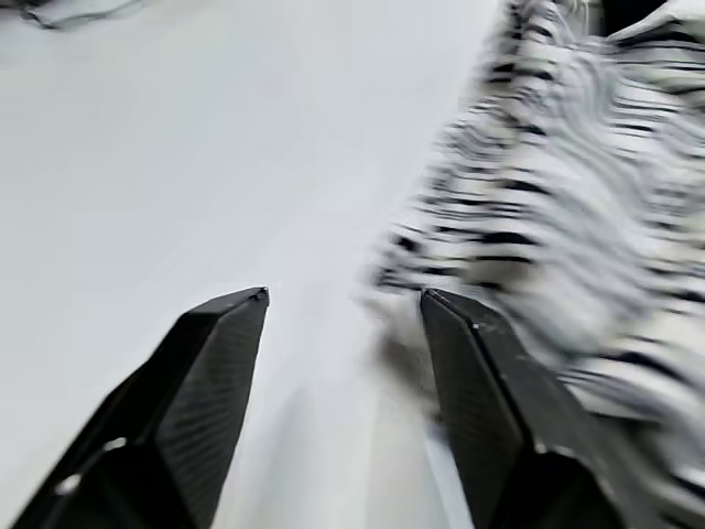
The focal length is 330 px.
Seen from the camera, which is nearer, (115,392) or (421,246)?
(115,392)

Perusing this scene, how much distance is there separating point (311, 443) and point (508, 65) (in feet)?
0.799

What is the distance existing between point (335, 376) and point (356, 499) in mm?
39

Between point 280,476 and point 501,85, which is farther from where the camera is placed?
point 501,85

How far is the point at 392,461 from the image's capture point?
0.352ft

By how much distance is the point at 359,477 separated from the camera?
0.106 metres

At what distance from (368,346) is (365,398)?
0.019m

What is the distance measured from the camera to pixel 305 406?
0.119 metres

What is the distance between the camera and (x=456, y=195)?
15.5 cm

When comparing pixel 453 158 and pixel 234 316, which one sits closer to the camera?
pixel 234 316

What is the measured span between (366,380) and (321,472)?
0.033 meters

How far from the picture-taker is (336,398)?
0.119m

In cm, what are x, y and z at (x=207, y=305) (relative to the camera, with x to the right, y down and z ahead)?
(-3.4, 0.5, 7.8)

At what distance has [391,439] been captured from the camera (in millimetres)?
111

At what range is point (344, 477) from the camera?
0.106m

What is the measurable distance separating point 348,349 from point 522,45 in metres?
0.227

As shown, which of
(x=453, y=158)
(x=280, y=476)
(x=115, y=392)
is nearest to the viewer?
(x=115, y=392)

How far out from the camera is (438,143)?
190 millimetres

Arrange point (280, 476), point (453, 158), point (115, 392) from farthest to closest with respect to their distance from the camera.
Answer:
1. point (453, 158)
2. point (280, 476)
3. point (115, 392)

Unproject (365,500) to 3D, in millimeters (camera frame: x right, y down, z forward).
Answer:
(3, 67, 102)

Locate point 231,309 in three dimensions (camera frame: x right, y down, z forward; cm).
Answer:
(-2.8, 0.6, 7.5)

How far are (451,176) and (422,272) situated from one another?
0.070 m

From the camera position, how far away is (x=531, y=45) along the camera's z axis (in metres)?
0.210
